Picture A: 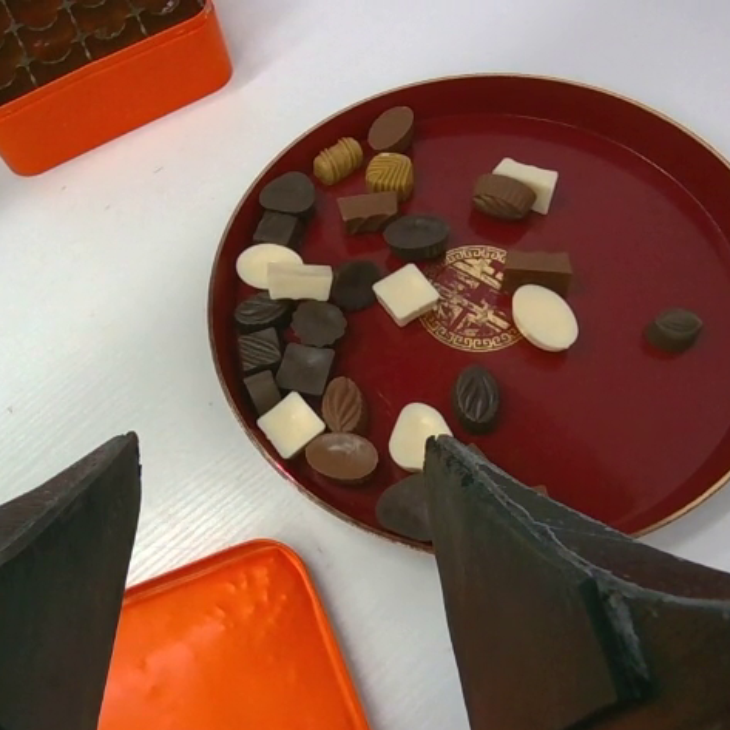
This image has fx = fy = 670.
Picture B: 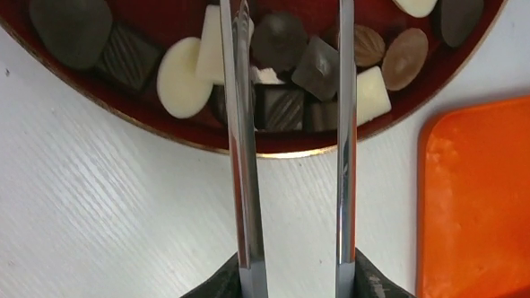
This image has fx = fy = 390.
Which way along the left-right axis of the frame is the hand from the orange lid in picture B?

left

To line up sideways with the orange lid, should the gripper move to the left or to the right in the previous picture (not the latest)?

left

